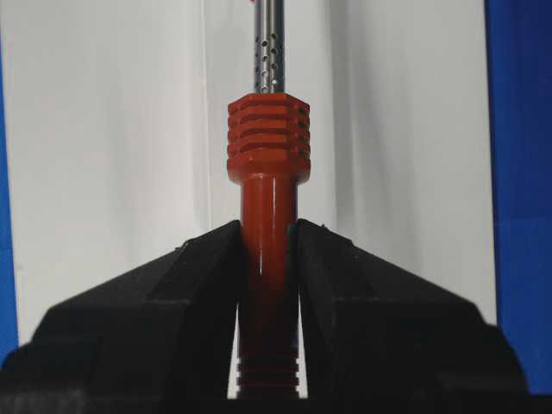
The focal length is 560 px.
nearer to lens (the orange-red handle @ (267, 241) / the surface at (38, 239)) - The orange-red handle @ (267, 241).
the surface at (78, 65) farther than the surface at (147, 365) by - 0.180 m.
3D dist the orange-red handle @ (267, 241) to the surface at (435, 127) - 0.159 m.
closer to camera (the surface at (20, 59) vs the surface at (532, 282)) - The surface at (20, 59).
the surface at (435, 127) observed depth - 0.276 m.
